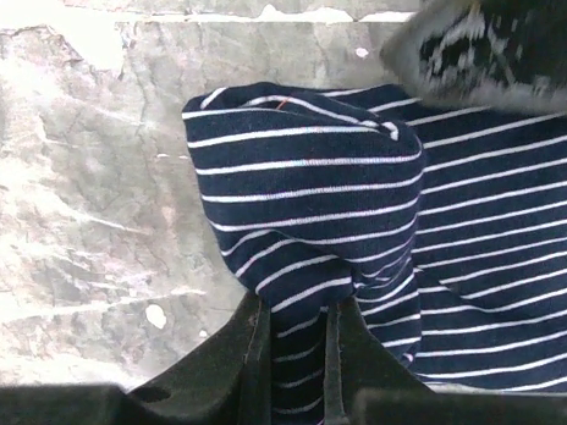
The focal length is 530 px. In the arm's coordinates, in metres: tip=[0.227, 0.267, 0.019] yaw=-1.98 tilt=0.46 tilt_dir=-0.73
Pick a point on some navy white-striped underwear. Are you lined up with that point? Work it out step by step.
Navy white-striped underwear: at (515, 232)
Going straight down, the gripper lands at: (298, 271)
Offset right in the image: about 0.064 m
Offset up in the image: about 0.014 m
Image right, in the arm's axes = (cos(yaw), sin(yaw)) = (cos(-1.98), sin(-1.98)) = (-0.398, -0.917)
Image up, in the arm's axes = (-sin(yaw), cos(yaw)) = (0.917, -0.398)
Move = offset right * image right + offset up * image up = 0.064 * (-0.398, -0.917) + 0.014 * (0.917, -0.398) = (-0.013, -0.064) m
Target = tip + move = (0.227, 0.267) + (-0.013, -0.064) = (0.214, 0.203) m
Distance to move = sqrt((-0.013)^2 + (-0.064)^2) = 0.065 m
Lined up (within 0.02 m)? 0.065 >= 0.02, so no
